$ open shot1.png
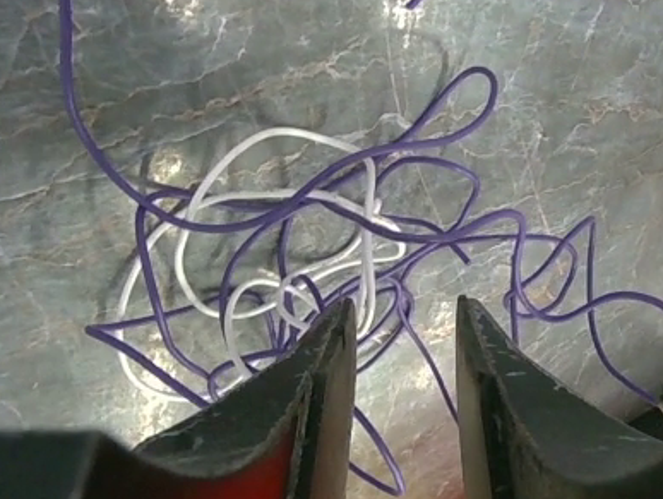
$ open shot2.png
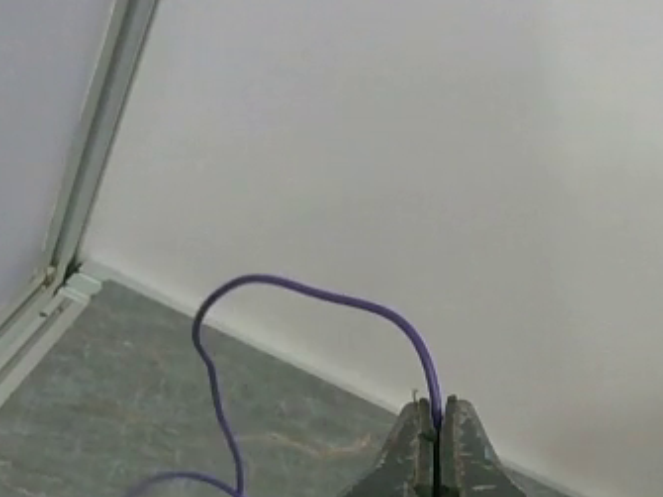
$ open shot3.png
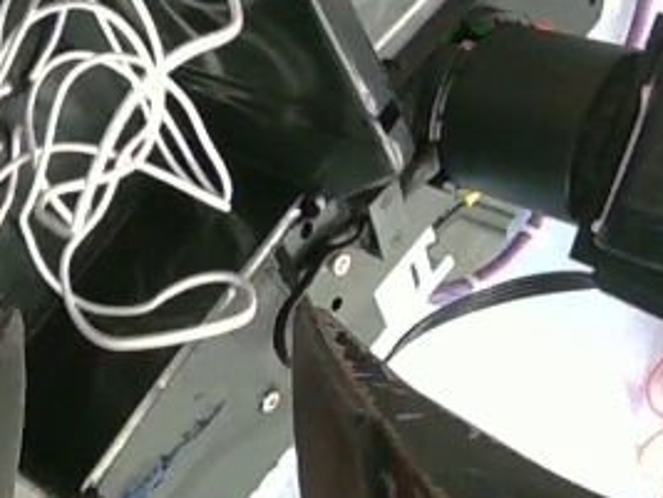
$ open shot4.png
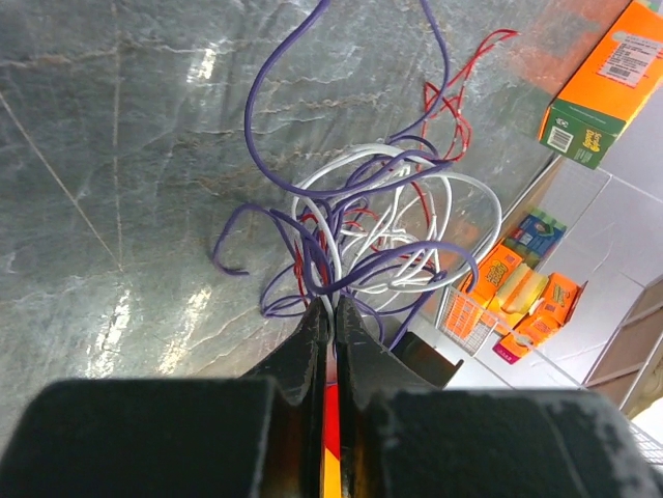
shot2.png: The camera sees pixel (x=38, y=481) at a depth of 69 cm.
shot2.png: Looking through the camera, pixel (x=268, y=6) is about 77 cm away.
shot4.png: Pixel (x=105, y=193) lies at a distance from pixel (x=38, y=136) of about 2 cm.
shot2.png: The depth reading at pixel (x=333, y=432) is 87 cm.
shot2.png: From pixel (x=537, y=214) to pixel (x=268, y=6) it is 34 cm.
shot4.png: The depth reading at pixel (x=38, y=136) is 8 cm.
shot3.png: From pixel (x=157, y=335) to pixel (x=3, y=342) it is 12 cm.
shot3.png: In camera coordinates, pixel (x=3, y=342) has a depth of 13 cm.
